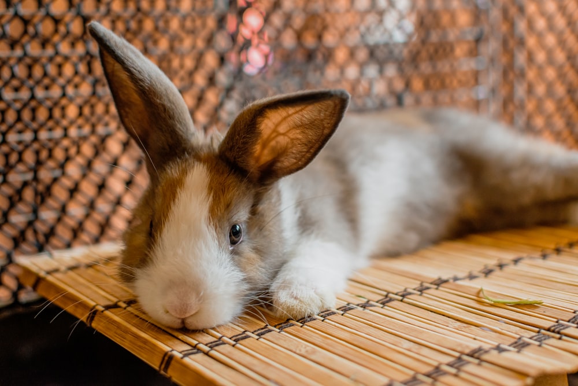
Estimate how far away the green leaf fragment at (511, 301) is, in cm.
60.0
